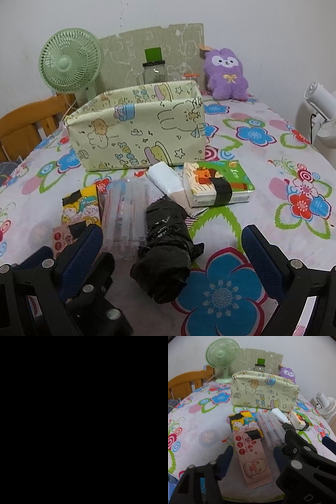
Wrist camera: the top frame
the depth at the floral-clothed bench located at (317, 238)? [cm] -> 12.6 centimeters
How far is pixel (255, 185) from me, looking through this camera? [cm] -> 20.3 centimeters
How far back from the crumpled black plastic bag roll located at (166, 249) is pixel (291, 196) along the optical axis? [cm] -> 6.7 centimeters
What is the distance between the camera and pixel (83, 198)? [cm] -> 18.9 centimeters
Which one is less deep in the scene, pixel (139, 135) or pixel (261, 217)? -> Pixel (261, 217)
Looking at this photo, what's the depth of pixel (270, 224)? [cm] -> 15.5 centimeters
